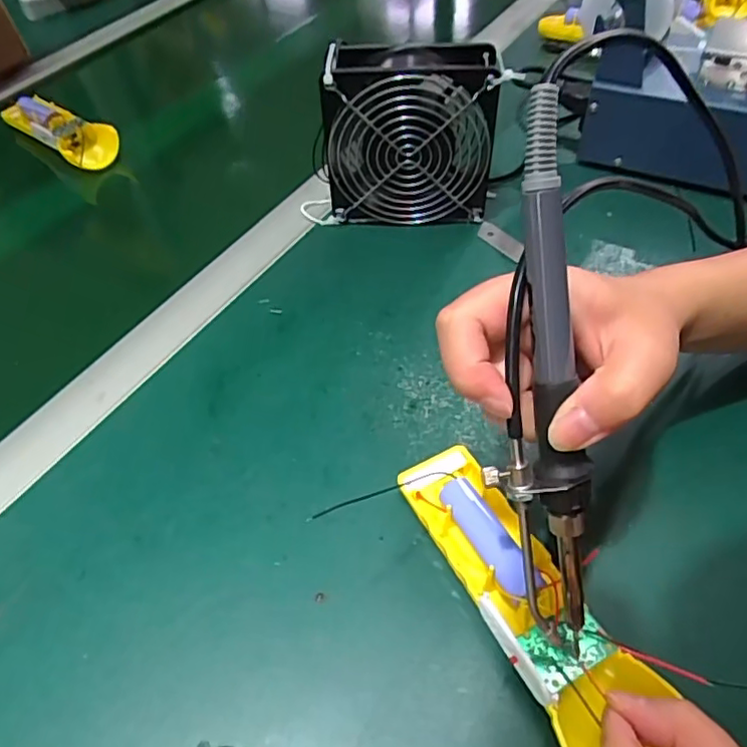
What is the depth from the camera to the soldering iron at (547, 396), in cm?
22.5
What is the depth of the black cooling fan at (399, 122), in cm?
45.4
